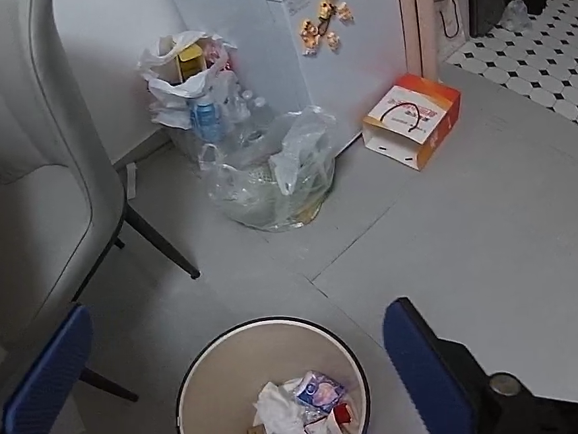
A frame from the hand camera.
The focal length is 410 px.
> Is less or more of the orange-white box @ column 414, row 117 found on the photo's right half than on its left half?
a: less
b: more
b
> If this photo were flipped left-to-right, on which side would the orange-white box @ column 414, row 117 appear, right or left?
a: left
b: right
a
